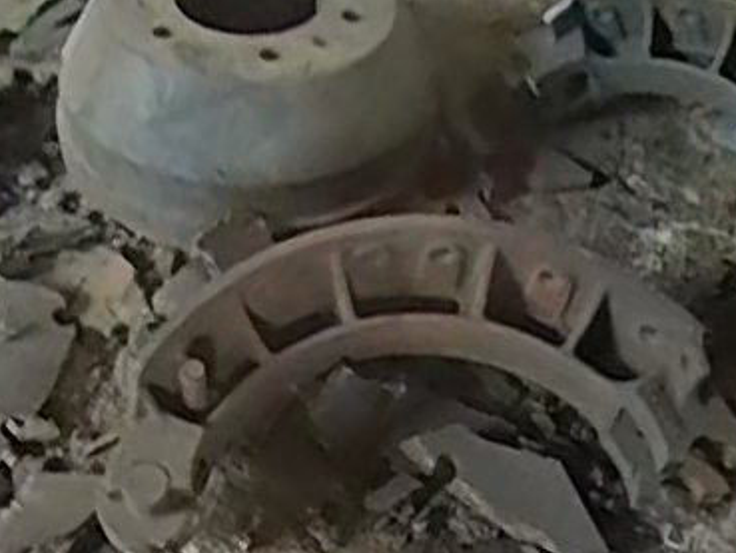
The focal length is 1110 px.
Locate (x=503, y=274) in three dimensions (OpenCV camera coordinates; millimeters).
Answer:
(83, -1, 687)

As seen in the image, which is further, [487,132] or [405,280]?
[487,132]

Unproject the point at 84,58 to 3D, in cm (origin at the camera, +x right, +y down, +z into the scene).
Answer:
(-22.0, -16.9, 85.3)

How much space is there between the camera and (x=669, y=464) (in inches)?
24.63

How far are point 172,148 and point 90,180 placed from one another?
0.330 feet

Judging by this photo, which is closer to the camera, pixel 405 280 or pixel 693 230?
pixel 405 280

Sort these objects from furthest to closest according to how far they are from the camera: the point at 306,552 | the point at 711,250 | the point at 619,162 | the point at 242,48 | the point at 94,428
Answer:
the point at 619,162 → the point at 711,250 → the point at 242,48 → the point at 94,428 → the point at 306,552

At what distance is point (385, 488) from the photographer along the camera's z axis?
69.4 centimetres

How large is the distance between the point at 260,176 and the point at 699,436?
350mm

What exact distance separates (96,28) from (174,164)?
0.442ft

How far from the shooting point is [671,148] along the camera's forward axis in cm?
100.7

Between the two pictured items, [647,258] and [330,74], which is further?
[647,258]

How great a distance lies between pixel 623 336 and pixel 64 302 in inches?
15.16

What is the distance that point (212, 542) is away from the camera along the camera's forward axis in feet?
2.180

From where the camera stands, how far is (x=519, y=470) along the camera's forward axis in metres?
0.681

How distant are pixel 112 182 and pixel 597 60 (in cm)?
44.3

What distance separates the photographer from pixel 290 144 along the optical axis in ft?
2.578

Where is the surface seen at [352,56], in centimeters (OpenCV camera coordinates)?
(-1.2, -16.2, 82.1)

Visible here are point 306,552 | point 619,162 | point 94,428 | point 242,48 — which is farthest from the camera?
point 619,162

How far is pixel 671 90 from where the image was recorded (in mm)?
980

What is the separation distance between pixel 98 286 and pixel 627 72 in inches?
19.93

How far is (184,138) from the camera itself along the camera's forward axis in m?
0.800

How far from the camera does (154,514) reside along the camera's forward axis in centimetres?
59.6
